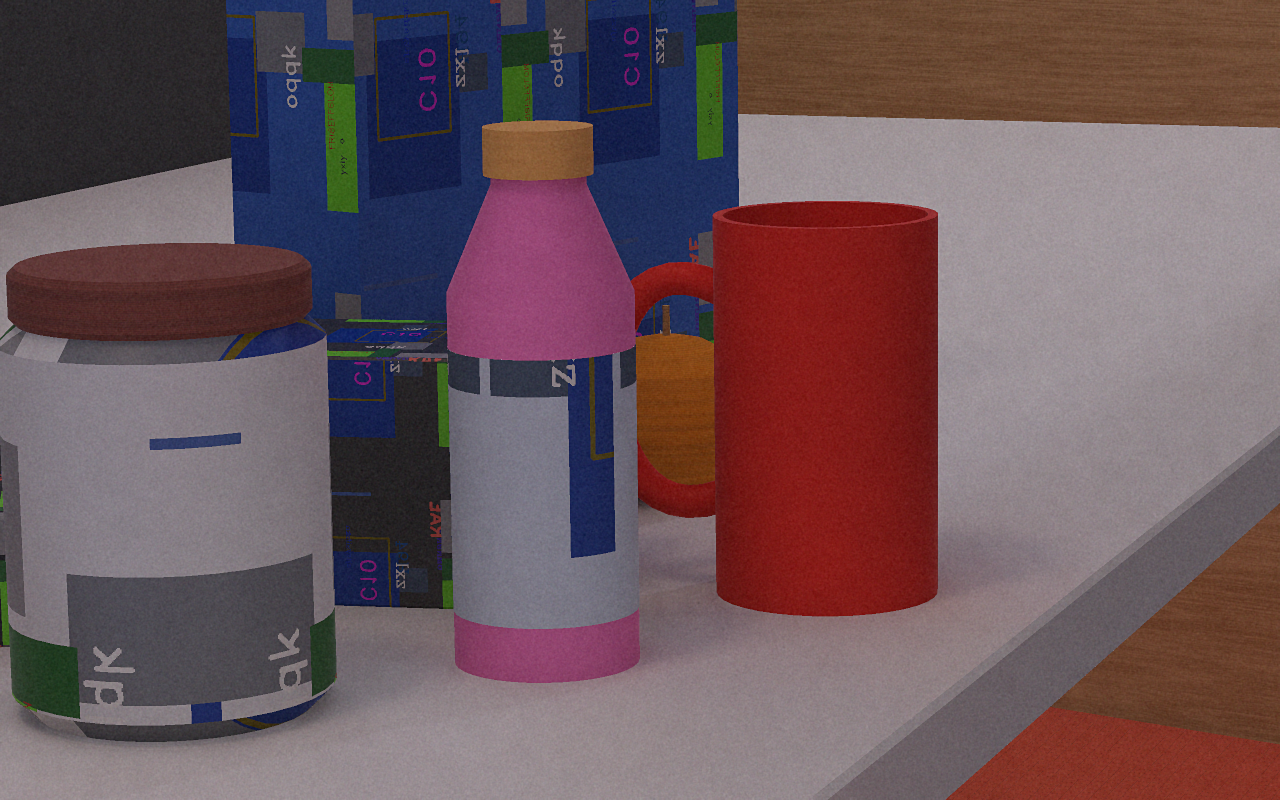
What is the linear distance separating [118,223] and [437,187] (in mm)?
849

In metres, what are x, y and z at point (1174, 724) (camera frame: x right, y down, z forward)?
(0.619, 0.376, 4.021)

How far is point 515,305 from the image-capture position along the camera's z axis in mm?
920

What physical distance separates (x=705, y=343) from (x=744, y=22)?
10.154 feet

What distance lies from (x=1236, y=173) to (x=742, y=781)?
1326 millimetres

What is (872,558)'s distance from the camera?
3.303 ft

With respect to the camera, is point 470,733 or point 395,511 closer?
point 470,733

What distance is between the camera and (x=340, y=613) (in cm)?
102.0

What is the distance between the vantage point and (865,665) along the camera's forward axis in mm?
952

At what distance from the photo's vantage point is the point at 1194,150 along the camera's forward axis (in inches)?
88.03

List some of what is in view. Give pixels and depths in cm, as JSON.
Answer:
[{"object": "bottle", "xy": [542, 421], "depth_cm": 92.5}, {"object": "mug", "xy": [817, 405], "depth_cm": 99.7}]

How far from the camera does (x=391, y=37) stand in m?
1.097

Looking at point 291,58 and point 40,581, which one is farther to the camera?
point 291,58

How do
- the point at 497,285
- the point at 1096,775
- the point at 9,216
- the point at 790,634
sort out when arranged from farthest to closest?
1. the point at 1096,775
2. the point at 9,216
3. the point at 790,634
4. the point at 497,285

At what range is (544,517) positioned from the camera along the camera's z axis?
930mm

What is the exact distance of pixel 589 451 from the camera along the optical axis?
930mm

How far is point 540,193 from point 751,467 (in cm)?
12.6

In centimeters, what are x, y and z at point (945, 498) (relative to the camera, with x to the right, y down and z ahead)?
(10.3, 3.3, 117.0)
